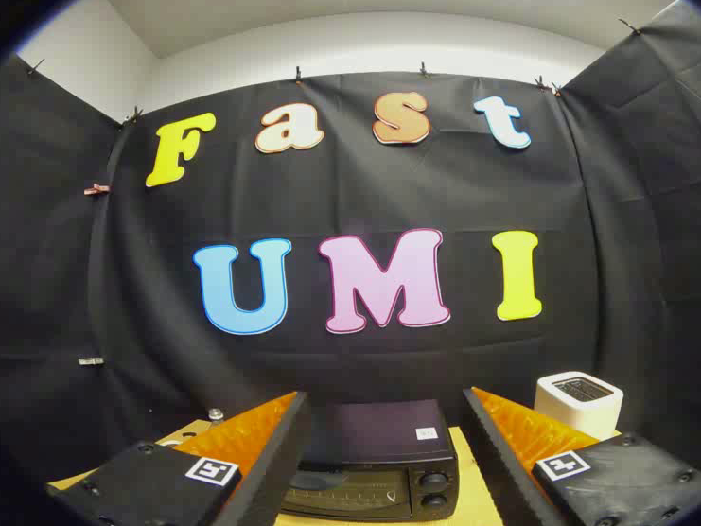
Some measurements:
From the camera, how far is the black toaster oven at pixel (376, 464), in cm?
30.1 cm or so.
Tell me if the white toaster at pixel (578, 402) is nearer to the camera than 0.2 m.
no
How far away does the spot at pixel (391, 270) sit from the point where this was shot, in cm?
85.8 cm, roughly.
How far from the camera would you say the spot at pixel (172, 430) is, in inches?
Its depth is about 29.9 in.
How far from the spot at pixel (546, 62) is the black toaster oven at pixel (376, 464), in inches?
They're about 73.3 in apart.
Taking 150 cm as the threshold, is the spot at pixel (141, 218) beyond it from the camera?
no
